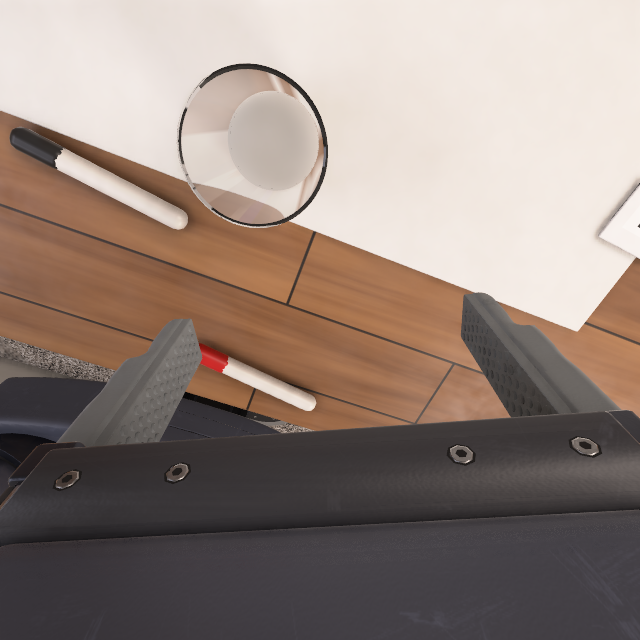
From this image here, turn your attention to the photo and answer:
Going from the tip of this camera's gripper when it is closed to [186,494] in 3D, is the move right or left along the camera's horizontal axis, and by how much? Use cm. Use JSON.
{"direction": "left", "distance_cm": 2.6}

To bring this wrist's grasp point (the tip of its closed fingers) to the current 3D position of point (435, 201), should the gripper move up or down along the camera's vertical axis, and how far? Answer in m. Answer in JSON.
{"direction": "up", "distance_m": 0.093}

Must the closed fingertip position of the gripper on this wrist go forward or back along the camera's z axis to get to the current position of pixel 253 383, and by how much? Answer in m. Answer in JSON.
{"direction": "forward", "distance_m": 0.200}

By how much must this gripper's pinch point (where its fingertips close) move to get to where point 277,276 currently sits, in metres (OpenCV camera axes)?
(-0.039, -0.040, 0.168)

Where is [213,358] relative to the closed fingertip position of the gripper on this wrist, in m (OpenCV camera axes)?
(-0.099, 0.032, 0.189)

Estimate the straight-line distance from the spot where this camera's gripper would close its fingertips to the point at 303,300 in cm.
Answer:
18.0

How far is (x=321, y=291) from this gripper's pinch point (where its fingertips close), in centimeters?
17.6

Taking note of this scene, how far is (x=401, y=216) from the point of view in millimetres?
304

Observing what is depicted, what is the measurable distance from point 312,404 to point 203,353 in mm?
113

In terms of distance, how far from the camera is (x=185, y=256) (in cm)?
32.5

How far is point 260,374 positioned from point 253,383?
10 mm

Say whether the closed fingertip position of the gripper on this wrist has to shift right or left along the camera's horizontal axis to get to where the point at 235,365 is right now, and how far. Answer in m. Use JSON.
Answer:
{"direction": "left", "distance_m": 0.080}

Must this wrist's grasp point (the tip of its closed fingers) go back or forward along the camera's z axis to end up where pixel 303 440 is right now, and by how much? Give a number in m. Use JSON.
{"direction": "back", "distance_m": 0.089}

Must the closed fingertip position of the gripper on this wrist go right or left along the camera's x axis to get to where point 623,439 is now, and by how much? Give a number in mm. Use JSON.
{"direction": "right", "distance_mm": 49}

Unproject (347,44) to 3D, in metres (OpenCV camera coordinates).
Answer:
(0.018, -0.179, 0.254)

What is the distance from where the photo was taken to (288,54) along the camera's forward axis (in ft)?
0.844

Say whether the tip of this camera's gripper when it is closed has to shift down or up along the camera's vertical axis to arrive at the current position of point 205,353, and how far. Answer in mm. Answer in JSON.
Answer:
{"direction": "down", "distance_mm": 27}

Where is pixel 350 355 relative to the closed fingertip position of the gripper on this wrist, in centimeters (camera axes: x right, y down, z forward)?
(2.6, 3.0, 20.3)

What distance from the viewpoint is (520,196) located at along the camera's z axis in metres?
0.296
